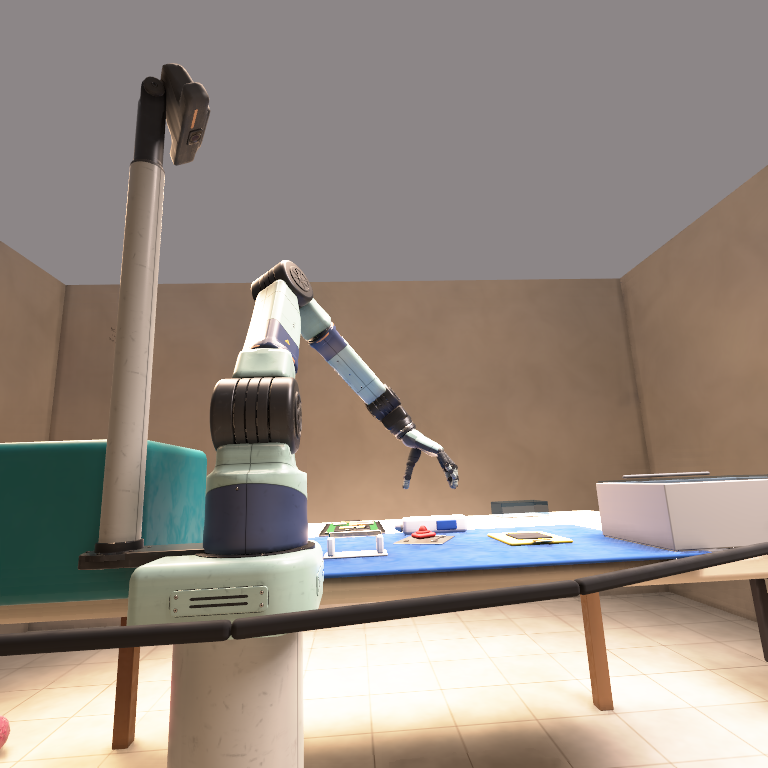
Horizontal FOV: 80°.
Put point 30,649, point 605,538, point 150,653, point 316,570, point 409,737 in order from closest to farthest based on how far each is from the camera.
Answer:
point 30,649 < point 316,570 < point 605,538 < point 409,737 < point 150,653

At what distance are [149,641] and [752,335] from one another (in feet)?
10.484

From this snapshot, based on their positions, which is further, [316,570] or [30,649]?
[316,570]

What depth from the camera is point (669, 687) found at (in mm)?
1871

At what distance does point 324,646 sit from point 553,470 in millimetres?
2025

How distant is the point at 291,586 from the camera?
556 mm

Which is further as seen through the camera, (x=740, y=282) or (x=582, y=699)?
(x=740, y=282)

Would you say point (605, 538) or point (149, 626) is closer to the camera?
point (149, 626)

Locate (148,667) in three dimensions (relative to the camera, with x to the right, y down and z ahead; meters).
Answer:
(-1.193, 1.436, 2.314)

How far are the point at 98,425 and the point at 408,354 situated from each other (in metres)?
2.340

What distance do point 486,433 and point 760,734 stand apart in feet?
7.106

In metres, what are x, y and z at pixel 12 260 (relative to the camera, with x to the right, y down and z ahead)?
(-2.416, -0.803, 2.970)

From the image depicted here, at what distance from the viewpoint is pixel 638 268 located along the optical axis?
11.730ft

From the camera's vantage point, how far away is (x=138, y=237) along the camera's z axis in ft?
2.342

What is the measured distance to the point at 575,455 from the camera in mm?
3487

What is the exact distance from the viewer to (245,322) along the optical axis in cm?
354.6

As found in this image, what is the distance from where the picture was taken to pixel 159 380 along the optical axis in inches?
134.32

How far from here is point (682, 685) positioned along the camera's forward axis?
188.4cm

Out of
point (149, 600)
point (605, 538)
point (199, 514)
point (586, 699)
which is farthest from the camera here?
point (586, 699)

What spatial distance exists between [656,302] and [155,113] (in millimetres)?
3543

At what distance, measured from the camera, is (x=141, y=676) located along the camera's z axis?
2205 mm

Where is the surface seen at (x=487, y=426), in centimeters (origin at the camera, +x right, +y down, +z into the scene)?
(79.1, 32.5, 349.2)

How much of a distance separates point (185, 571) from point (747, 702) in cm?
222.7
